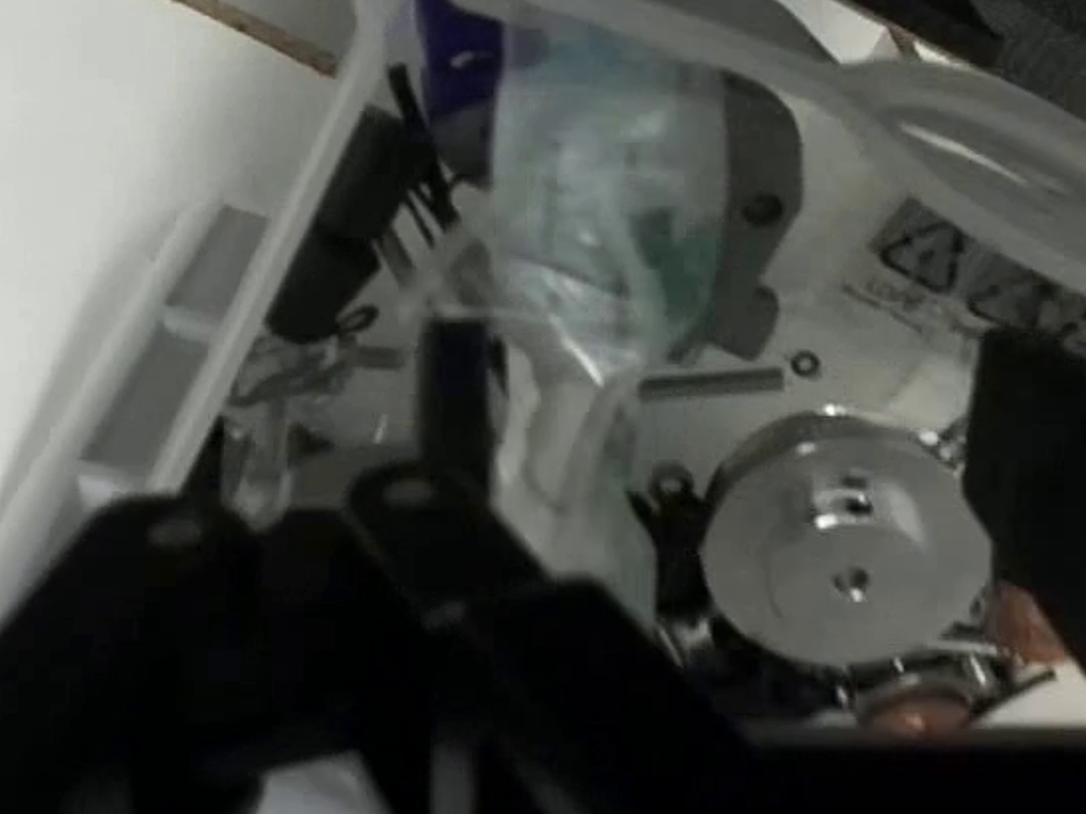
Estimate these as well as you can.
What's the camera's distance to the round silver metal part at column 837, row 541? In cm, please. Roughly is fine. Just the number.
22
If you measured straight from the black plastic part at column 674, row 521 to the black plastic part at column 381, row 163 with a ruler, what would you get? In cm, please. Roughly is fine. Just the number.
8
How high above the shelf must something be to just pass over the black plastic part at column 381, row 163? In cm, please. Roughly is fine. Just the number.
13
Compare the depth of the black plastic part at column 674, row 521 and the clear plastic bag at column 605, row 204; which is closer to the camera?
clear plastic bag
